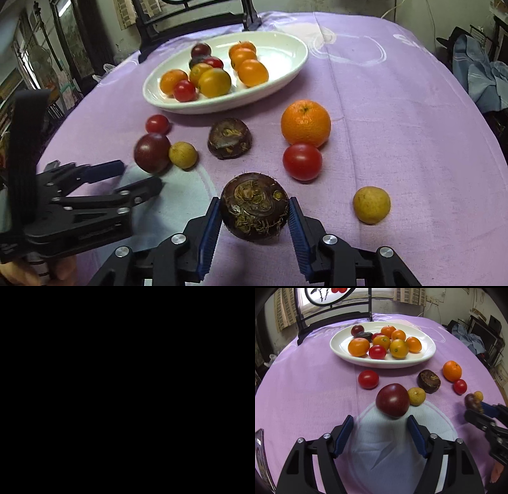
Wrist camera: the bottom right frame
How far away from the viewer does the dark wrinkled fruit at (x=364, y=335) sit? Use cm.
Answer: It's roughly 20.4 cm from the lens.
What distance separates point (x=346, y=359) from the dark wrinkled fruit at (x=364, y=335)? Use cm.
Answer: I'd say 10.1 cm.
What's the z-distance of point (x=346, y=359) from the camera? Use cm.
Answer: 14.8 cm or so.
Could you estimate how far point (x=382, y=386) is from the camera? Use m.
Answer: Depth: 0.152 m.
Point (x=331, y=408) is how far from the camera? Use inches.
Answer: I'd estimate 5.1 in.
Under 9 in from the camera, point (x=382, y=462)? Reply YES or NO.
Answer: YES
